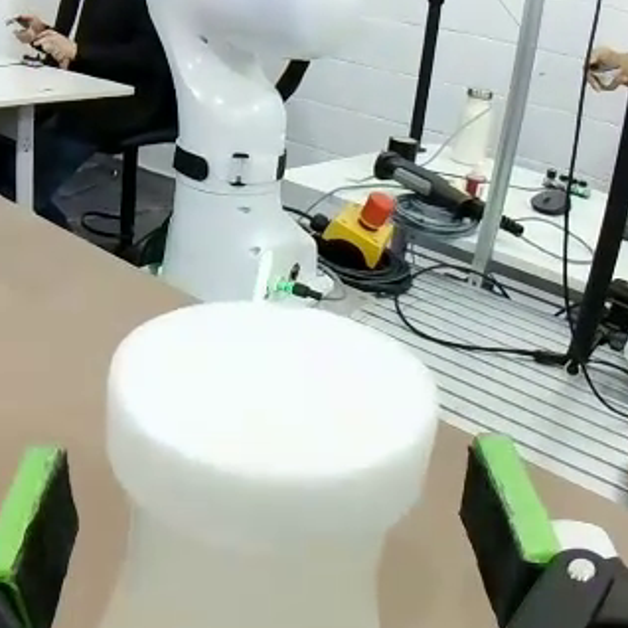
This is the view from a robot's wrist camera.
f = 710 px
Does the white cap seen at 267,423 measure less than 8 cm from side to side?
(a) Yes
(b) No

a

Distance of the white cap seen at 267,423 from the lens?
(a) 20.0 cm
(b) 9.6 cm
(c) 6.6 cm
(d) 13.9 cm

b

